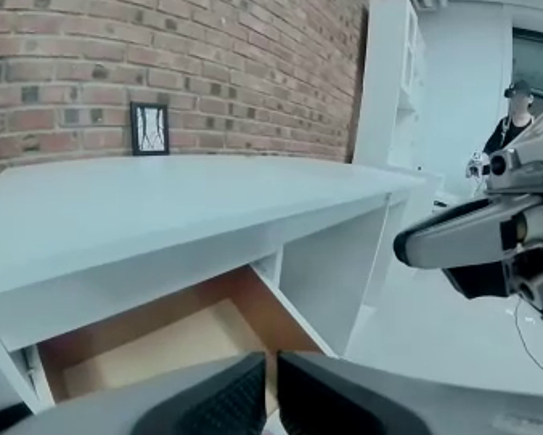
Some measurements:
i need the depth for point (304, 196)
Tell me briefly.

The range from the camera to point (304, 196) is 251 mm.

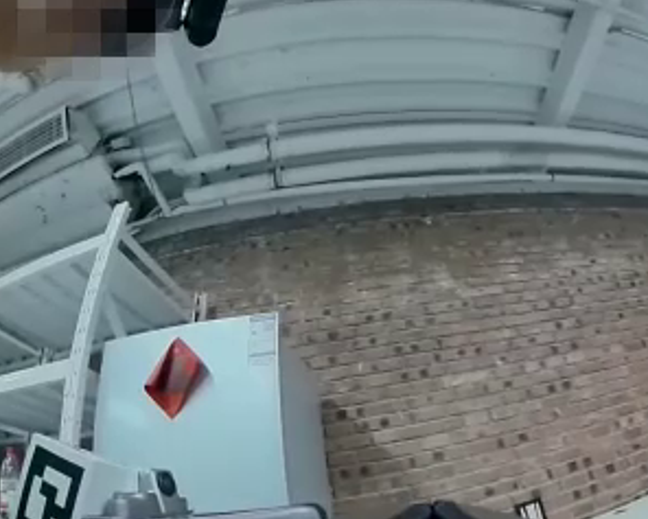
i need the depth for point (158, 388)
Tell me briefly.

The range from the camera to point (158, 388) is 784 mm.

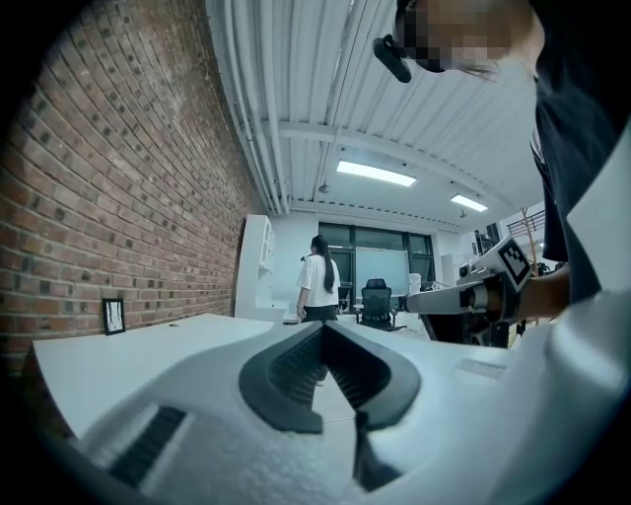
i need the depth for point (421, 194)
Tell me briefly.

The range from the camera to point (421, 194) is 2761 mm.

